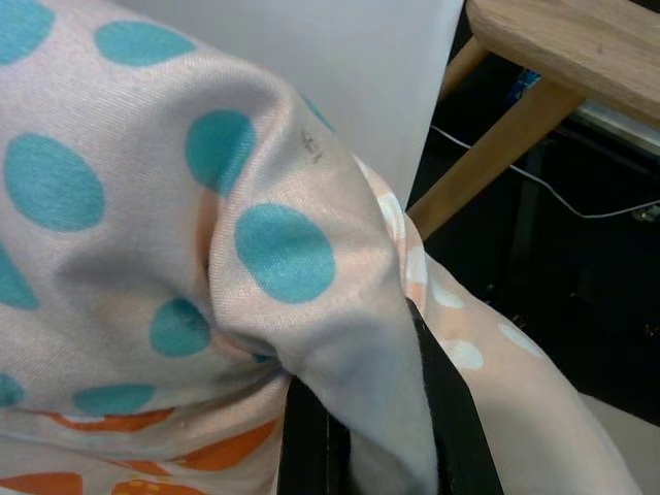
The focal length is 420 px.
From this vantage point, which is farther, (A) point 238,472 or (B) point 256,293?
(A) point 238,472

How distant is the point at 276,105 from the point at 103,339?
4.5cm

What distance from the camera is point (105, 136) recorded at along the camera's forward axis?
5.6 cm

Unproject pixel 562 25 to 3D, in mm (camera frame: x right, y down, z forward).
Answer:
(166, -156, 297)

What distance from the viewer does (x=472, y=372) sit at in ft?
0.39

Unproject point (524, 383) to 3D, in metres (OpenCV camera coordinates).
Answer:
(0.053, 0.037, 0.113)

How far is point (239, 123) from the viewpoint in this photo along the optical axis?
6.2 centimetres

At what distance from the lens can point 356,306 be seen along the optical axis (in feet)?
0.19

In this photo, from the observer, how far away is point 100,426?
0.261 ft

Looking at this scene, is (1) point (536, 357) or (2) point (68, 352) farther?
(1) point (536, 357)

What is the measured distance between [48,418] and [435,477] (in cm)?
6.8

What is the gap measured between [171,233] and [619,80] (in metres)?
0.33

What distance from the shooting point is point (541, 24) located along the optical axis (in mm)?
291

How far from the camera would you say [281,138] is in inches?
2.43

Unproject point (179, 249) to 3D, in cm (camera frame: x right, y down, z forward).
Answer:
(-2.3, 0.1, 6.3)

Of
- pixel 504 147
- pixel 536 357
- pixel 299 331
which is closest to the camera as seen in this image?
pixel 299 331

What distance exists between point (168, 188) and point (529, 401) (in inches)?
4.08

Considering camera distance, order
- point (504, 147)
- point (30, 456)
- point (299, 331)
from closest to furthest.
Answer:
point (299, 331)
point (30, 456)
point (504, 147)

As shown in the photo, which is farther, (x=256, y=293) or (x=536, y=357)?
(x=536, y=357)

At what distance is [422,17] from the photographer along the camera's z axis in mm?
314

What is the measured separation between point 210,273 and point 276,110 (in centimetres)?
2.6

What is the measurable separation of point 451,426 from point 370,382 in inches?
0.67

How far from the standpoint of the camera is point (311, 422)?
0.07m
